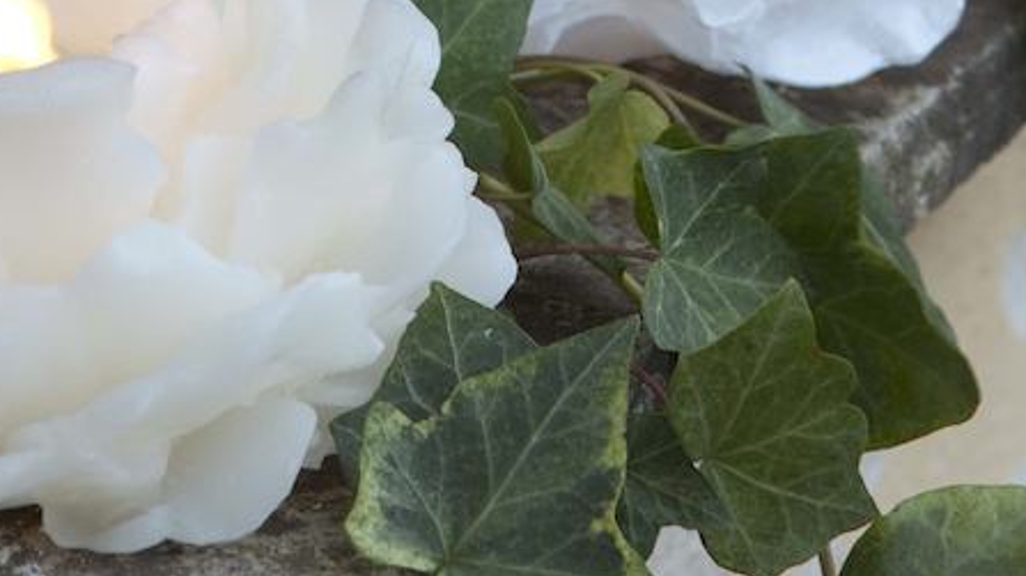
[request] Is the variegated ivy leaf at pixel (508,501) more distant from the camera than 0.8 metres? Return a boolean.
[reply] false
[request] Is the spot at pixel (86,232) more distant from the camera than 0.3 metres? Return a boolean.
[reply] true
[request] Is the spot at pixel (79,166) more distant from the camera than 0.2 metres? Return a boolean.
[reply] true
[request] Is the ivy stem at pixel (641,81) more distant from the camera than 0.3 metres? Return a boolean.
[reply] true
